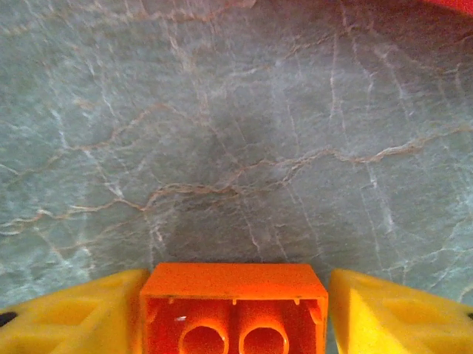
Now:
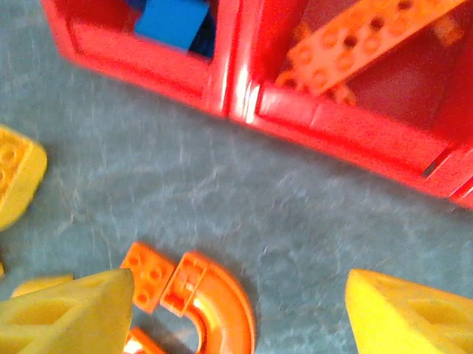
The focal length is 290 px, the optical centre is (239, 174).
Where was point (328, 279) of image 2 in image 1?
[48, 165]
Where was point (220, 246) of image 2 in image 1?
out of view
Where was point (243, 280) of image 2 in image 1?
out of view
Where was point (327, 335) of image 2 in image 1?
[60, 260]
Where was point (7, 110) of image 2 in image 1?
out of view
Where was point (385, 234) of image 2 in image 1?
[137, 65]
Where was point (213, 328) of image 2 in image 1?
out of view
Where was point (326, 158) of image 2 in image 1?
out of view
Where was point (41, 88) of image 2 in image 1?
out of view
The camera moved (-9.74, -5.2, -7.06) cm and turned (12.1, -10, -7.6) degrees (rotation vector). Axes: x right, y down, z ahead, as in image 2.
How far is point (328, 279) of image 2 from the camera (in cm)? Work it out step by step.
Match in image 1: (48, 165)
Lens distortion: small
Corrected for the turn = (48, 165) rotated by (-12.1, 10, 7.6) degrees = (111, 205)
Shift in x = 111 - 328 = -217 px
Pixels from centre = 111 - 239 = -128 px
Depth = (focal length * move right - pixels from centre * move ahead) / shift = (290 * (-9.74) - (-128) * (-7.06)) / (-217) = (-2824.6 - 903.68) / (-217) = -3728.28 / (-217) = 17.2 cm
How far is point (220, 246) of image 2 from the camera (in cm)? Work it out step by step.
Match in image 1: out of view, so can't triangulate
Estimated depth: about 18.3 cm
